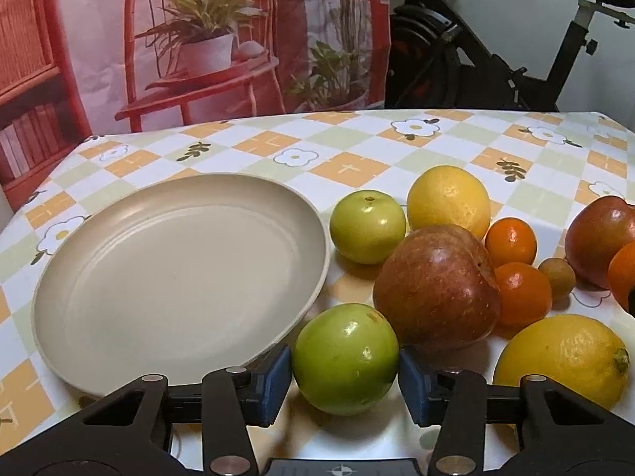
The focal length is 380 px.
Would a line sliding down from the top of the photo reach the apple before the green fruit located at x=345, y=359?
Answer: yes
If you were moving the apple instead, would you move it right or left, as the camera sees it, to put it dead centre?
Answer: left
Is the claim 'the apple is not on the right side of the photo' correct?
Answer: no
